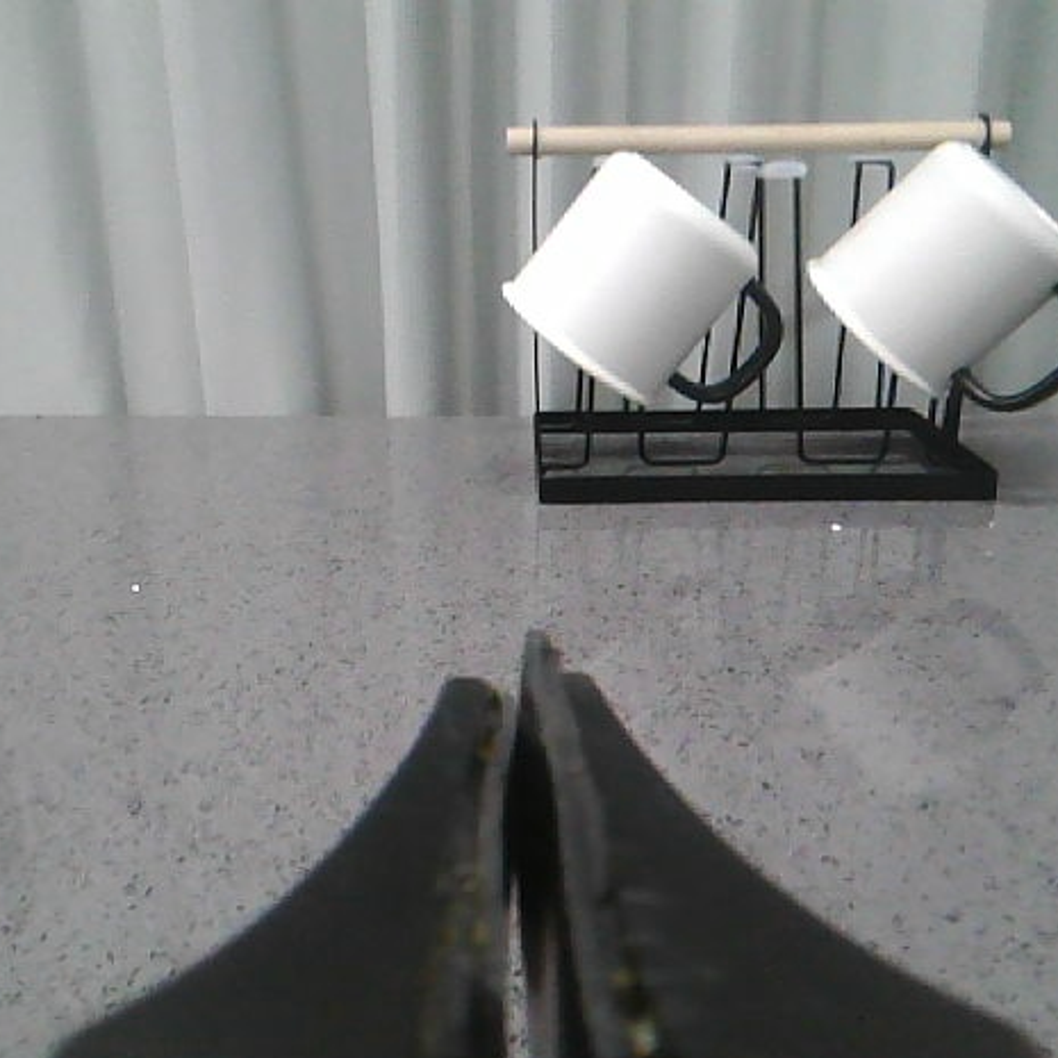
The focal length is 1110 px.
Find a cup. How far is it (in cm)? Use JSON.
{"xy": [629, 283], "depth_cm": 48.8}
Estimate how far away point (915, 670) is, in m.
0.39
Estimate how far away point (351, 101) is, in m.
0.68
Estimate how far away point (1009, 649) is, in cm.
40.5
